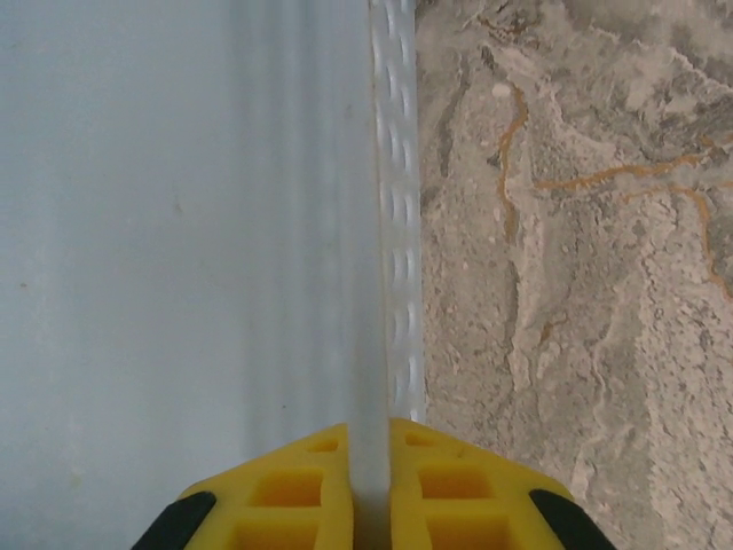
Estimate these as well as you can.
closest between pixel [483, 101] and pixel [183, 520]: Pixel [183, 520].
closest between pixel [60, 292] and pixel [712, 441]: Pixel [712, 441].
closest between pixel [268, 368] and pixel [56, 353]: Pixel [268, 368].
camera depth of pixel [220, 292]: 15.8 centimeters.
